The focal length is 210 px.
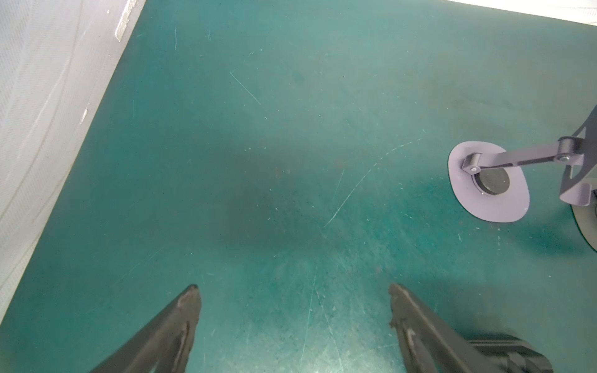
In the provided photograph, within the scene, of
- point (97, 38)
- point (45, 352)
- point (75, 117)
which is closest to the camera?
point (45, 352)

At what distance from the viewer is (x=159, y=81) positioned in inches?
8.99

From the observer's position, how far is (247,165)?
20.7 cm

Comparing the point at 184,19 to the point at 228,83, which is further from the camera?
the point at 184,19

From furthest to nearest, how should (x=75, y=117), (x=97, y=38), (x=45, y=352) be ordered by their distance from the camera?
1. (x=97, y=38)
2. (x=75, y=117)
3. (x=45, y=352)

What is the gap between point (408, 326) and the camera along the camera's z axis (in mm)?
82

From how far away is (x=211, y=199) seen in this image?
0.195 metres

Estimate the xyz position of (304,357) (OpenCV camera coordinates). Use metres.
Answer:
(0.008, 0.130, 0.164)

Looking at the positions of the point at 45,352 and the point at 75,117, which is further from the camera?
the point at 75,117

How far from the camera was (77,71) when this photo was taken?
22.8 centimetres

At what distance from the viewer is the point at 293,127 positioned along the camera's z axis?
223mm

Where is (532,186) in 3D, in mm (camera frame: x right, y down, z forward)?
(252, 7, 222)

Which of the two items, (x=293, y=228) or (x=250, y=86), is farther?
(x=250, y=86)

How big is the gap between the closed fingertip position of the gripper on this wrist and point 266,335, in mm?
100

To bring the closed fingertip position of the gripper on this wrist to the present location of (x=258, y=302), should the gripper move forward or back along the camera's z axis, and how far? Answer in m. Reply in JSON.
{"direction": "forward", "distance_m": 0.079}

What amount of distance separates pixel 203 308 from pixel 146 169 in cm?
12.9

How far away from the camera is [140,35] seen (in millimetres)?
245

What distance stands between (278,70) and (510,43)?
1.033 ft

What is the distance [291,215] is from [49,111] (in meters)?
0.258

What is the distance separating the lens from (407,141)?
22.7 centimetres

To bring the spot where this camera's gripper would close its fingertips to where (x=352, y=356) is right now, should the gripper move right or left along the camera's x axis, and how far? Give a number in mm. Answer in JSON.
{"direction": "right", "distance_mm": 47}

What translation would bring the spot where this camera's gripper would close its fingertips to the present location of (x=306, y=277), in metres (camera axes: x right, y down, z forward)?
(0.010, 0.028, 0.087)

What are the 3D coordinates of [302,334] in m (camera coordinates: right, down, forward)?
(0.006, 0.116, 0.168)

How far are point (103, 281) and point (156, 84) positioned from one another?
18.4 centimetres

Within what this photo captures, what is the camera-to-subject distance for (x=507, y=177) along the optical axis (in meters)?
0.214

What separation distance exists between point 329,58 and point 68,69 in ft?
0.928

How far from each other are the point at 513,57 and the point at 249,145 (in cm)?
35.8
